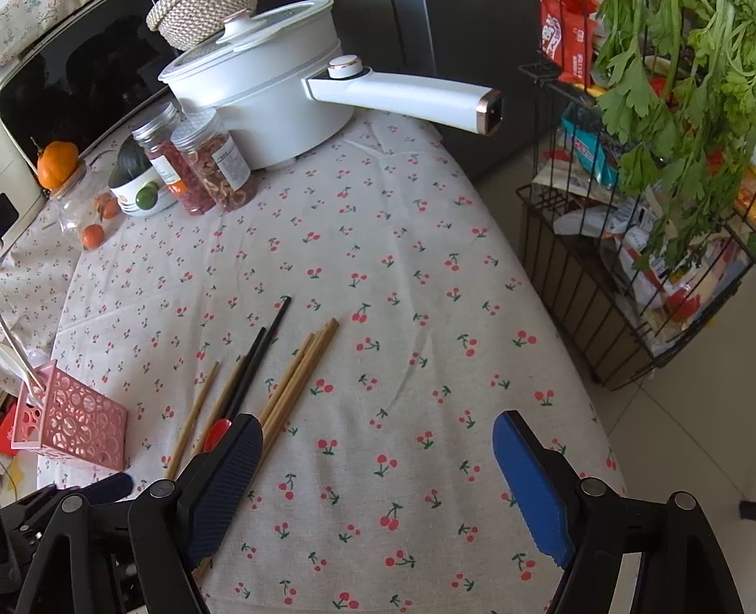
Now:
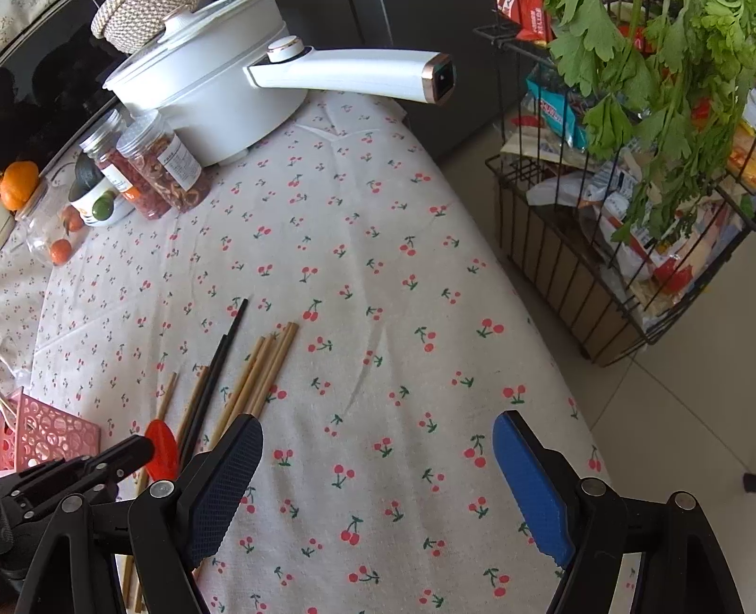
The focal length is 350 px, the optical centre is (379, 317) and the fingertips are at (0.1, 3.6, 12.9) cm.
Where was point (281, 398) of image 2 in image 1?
[328, 391]
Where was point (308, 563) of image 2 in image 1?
[344, 548]
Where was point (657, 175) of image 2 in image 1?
[675, 213]
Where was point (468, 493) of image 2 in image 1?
[501, 483]
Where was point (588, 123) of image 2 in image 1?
[622, 166]
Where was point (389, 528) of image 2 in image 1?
[427, 513]
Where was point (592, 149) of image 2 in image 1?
[623, 187]
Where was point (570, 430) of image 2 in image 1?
[590, 431]
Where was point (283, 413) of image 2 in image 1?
[329, 405]
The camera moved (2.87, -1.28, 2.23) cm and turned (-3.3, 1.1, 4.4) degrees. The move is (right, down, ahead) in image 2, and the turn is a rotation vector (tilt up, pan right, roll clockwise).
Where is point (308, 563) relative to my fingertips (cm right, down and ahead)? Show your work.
Same point in image 1: (344, 548)
Lens distortion: too large to triangulate
Estimated depth ≈ 17.1 cm
Right of the camera ≈ -4.3 cm
Down from the camera ≈ 14.9 cm
Offset = (right, down, depth) − fingertips = (-4.3, 14.9, 17.1) − (0.1, 3.6, 12.9) = (-4.4, 11.3, 4.2) cm
Is that point where the fingertips would close? no
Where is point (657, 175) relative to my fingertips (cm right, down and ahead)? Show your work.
Same point in image 1: (675, 213)
Lens distortion: too large to triangulate
Estimated depth ≈ 15.6 cm
Right of the camera ≈ 17.9 cm
Down from the camera ≈ -9.1 cm
Offset = (right, down, depth) − fingertips = (17.9, -9.1, 15.6) − (0.1, 3.6, 12.9) = (17.8, -12.7, 2.7) cm
Is that point where the fingertips would close? no
